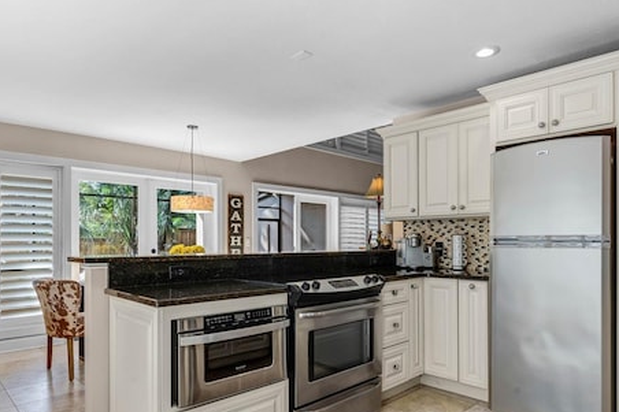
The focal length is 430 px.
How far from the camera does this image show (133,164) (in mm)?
5667

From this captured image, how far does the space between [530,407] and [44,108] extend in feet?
15.6

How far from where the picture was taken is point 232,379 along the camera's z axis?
2.06 metres

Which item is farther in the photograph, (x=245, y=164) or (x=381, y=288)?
(x=245, y=164)

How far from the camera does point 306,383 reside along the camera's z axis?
2.36m

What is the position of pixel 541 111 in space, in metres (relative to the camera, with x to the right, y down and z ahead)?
(1.50, -0.61, 2.70)

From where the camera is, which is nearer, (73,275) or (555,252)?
(555,252)

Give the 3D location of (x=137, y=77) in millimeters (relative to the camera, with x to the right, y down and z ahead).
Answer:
(-1294, -967, 3387)

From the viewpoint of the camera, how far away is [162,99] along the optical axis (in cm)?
391

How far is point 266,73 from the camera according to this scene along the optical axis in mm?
3248

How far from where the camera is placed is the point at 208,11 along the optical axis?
94.6 inches

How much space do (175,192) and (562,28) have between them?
499 cm

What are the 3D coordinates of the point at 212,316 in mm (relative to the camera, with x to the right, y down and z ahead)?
(-453, 529, 2020)

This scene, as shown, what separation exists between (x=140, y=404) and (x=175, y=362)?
34cm

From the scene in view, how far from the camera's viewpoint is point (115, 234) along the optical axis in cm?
553

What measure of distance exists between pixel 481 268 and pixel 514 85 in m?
1.48

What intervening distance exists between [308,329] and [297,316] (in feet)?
0.36

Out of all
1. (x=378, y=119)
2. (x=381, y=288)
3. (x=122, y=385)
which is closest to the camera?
(x=122, y=385)

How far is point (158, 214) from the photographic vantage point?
5.92 m

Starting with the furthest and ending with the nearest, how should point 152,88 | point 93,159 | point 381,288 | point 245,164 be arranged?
1. point 245,164
2. point 93,159
3. point 152,88
4. point 381,288

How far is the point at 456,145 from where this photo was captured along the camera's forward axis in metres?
3.34

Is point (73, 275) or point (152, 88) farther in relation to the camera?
point (73, 275)

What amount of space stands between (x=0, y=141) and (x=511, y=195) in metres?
5.03
